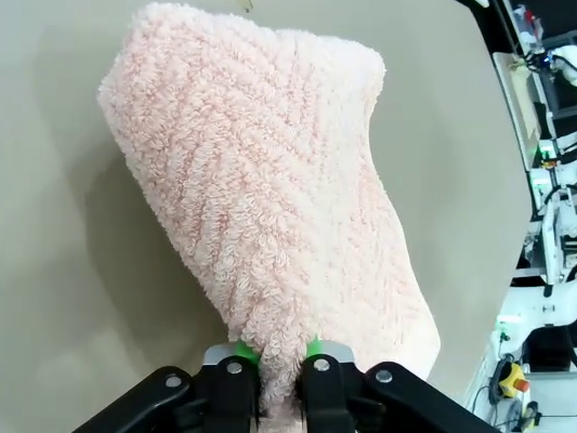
- How much depth separates the point at <152, 154> from the point at <221, 341>? Tell me briefly.
- Estimated 9.7 centimetres.
- Estimate how far the point at <152, 154> lies from the towel near <261, 197> in the physical scene. Tell me briefly.
- The distance is about 3.7 centimetres.
- Range to the towel near <261, 197>? Tell me briefly.
- Roughly 12.2 centimetres.
- Which is closer to the camera if you compare the point at <133, 7> and the point at <511, 145>? Tell me briefly.
- It looks like the point at <133, 7> is nearer.
- If I'm looking through this camera, how far away is the point at <496, 407>? Tell me briefly.
- The camera is 98.3 centimetres from the point at <496, 407>.
- I'd like the distance from the camera to the point at <538, 14>. Tell me briefly.
- That's 341.6 centimetres.
